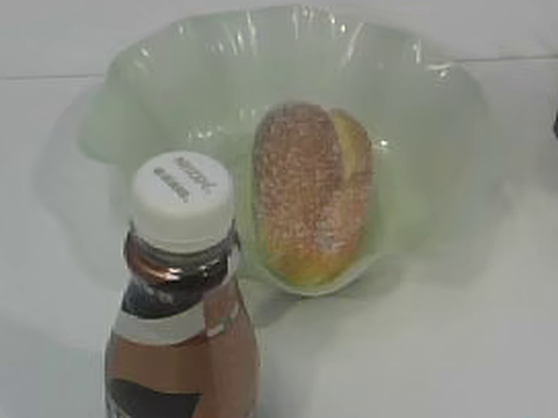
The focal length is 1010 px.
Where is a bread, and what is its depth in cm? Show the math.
Position in the image: (310, 150)
Opposite edges: (312, 105), (312, 285)
Size in the image = 285 − 105 = 180 px
Real size ≈ 9.3 cm
Distance = focal length × real size / size in the image = 1010 × 9.3 / 180 = 52.2 cm
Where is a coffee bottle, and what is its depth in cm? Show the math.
Position in the image: (183, 349)
Opposite edges: (115, 324), (251, 324)
Size in the image = 251 − 115 = 136 px
Real size ≈ 4.7 cm
Distance = focal length × real size / size in the image = 1010 × 4.7 / 136 = 34.9 cm
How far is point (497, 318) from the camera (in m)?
0.512
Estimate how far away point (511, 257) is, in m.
0.545
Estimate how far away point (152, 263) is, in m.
0.323
